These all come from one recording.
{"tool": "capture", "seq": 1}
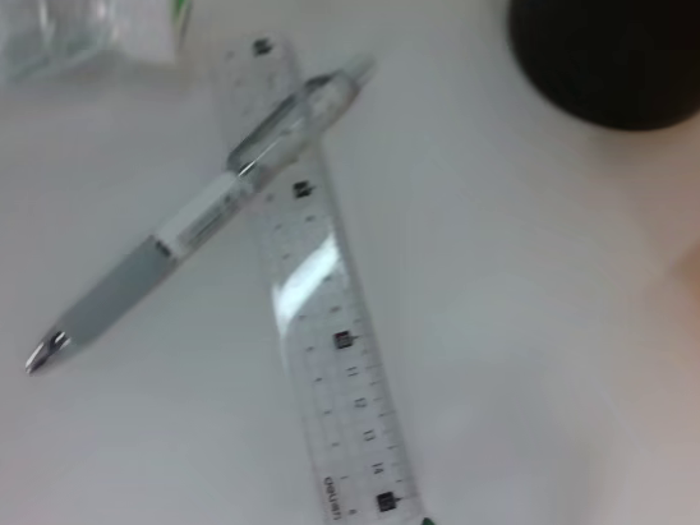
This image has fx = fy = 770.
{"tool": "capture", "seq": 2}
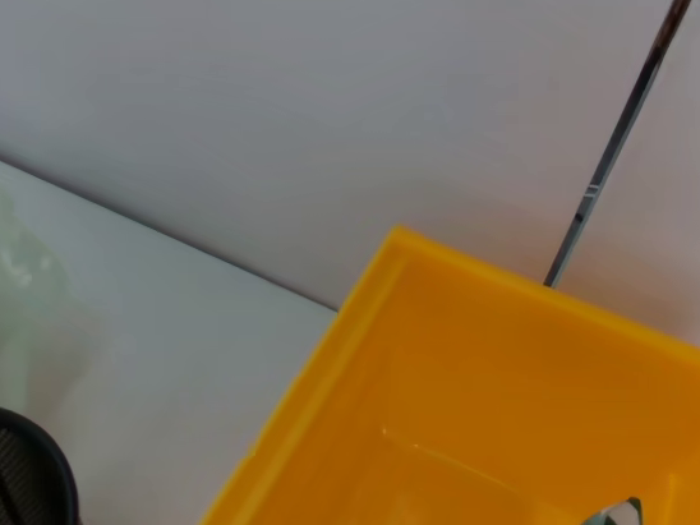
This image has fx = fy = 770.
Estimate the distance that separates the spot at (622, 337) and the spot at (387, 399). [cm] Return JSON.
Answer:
{"estimate_cm": 10.9}
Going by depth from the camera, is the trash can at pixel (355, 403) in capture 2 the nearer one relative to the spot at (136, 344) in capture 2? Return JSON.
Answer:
{"estimate": true}
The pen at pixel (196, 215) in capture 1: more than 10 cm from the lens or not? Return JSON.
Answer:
{"estimate": true}
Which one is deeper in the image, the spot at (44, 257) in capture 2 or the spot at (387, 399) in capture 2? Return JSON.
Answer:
{"estimate": "spot at (44, 257) in capture 2"}
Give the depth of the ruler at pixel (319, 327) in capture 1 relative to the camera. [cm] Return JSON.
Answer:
{"estimate_cm": 24.3}
